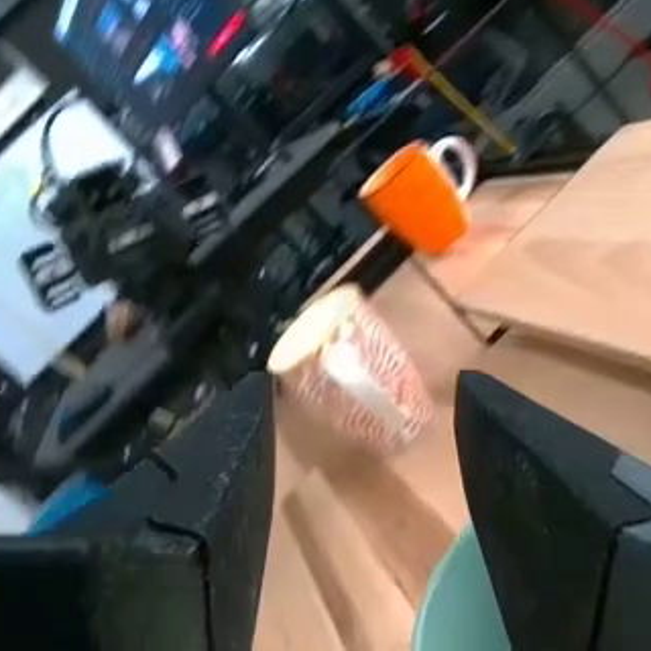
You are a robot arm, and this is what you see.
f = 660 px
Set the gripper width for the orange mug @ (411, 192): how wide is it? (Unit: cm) 13
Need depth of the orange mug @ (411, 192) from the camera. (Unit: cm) 68
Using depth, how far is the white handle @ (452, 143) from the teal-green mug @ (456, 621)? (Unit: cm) 57
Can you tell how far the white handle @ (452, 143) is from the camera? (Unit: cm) 72
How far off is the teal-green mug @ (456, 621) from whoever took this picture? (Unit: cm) 23
